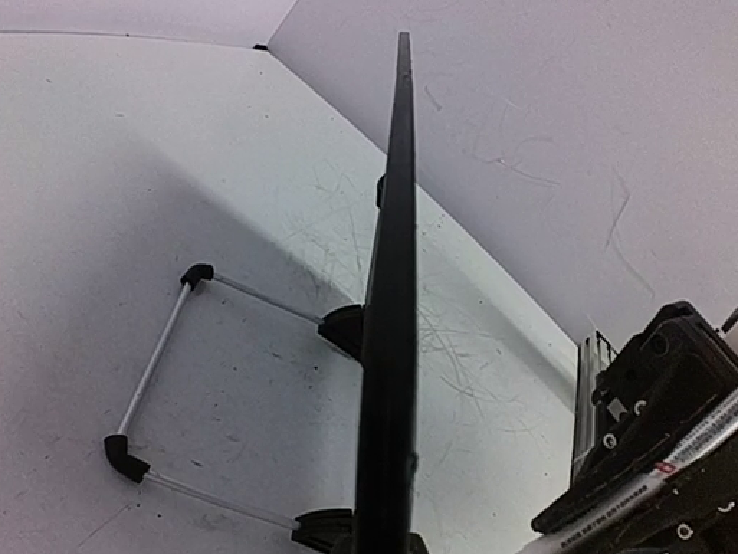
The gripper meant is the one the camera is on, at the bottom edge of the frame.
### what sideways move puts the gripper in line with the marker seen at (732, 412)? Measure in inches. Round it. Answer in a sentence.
The sideways correction needed to align the end effector with the marker seen at (732, 412) is 4 inches to the right.

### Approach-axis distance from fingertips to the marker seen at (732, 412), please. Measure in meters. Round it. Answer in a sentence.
Along the tool axis, the marker seen at (732, 412) sits beyond the tool tip by 0.04 meters.

